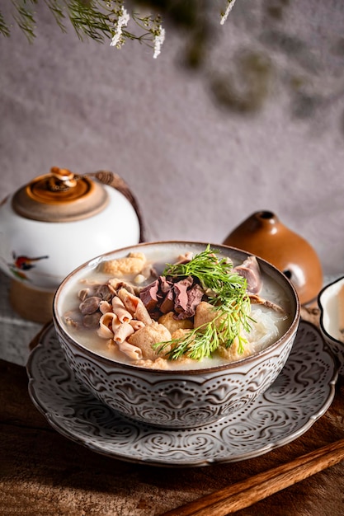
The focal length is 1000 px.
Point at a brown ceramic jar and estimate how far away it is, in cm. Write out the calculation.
Location: (280, 251)
Edges: (243, 221), (321, 286)
Span in pixels = √((321 − 243)² + (286 − 221)²) = 102 px
True span ≈ 9.5 cm
Distance from the camera = focal length × true span / span in pixels = 1000 × 9.5 / 102 = 93.1 cm
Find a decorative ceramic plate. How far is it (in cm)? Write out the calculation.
Location: (195, 443)
Edges: (44, 413), (329, 403)
Span in pixels = √((329 − 44)² + (413 − 403)²) = 285 px
True span ≈ 19.5 cm
Distance from the camera = focal length × true span / span in pixels = 1000 × 19.5 / 285 = 68.4 cm
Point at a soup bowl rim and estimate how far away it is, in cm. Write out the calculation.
Location: (174, 371)
Edges: (53, 314), (298, 319)
Span in pixels = √((298 − 53)² + (319 − 314)²) = 245 px
True span ≈ 15.7 cm
Distance from the camera = focal length × true span / span in pixels = 1000 × 15.7 / 245 = 64.1 cm
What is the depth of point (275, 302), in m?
0.695
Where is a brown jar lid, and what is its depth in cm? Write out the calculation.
Location: (60, 197)
Edges: (12, 200), (107, 194)
Span in pixels = √((107 − 12)² + (200 − 194)²) = 95 px
True span ≈ 8.8 cm
Distance from the camera = focal length × true span / span in pixels = 1000 × 8.8 / 95 = 92.6 cm
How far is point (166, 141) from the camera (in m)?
1.134
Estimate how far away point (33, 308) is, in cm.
96.6
